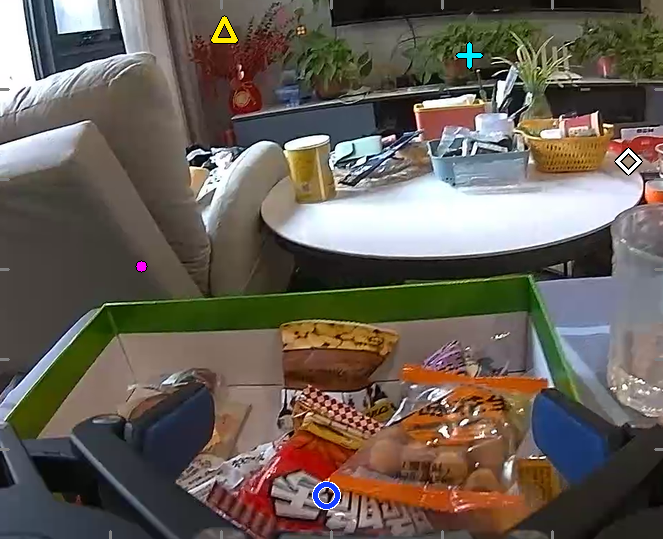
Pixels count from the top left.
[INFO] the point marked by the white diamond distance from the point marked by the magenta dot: 95 centimeters
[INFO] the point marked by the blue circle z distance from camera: 17 centimeters
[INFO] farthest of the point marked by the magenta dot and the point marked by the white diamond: the point marked by the white diamond
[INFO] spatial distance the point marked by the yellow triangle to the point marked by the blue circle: 259 centimeters
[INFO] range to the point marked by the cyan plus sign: 219 centimeters
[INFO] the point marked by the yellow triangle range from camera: 236 centimeters
